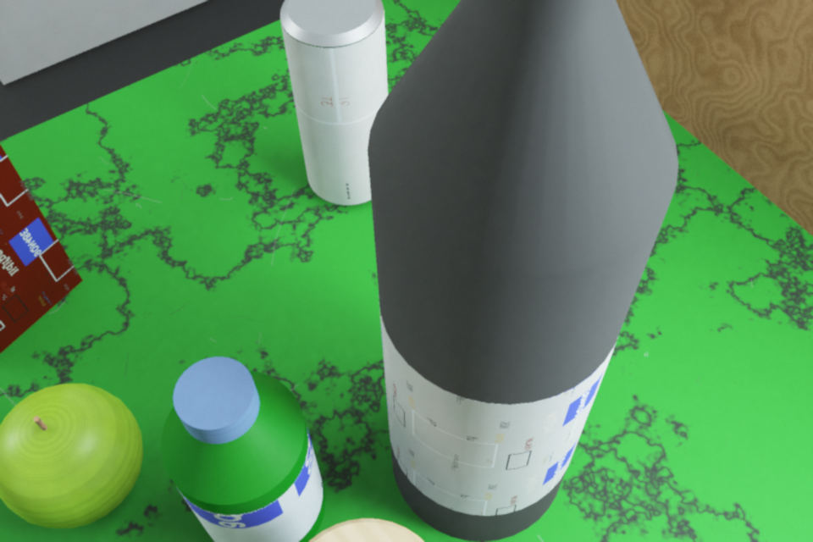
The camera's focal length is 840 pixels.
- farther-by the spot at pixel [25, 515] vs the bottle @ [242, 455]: 5.8 cm
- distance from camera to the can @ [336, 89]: 44.0 cm
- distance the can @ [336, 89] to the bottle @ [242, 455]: 20.4 cm
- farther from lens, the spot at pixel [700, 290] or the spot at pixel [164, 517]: the spot at pixel [700, 290]
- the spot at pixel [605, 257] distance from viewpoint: 21.8 cm
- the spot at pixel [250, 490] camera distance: 33.0 cm
